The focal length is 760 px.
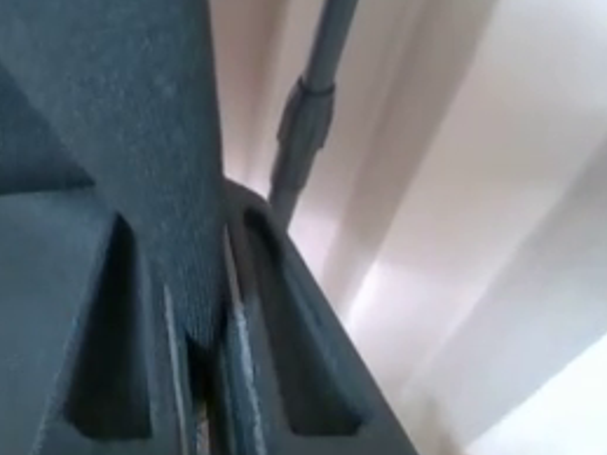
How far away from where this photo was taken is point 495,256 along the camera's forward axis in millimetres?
897

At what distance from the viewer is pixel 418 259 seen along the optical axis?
3.251 ft

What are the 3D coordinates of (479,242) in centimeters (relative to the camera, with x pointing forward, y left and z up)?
(90.2, -18.8, -1.8)

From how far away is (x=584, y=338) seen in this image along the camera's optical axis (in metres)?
0.891

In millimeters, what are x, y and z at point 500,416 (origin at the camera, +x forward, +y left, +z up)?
(1051, -245, -245)

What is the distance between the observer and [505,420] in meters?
1.054

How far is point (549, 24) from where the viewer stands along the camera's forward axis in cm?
69.6

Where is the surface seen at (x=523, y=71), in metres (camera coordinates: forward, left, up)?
(0.737, -0.191, 0.139)

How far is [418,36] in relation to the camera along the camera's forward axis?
2.570ft

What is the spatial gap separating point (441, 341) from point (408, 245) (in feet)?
0.491

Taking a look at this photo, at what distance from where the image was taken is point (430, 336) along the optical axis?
1.058m

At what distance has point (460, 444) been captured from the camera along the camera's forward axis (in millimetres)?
1124

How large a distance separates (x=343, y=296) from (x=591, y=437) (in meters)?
0.343

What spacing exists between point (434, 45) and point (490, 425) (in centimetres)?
54.2

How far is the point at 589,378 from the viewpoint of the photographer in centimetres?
92.5

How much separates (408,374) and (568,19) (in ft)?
1.930
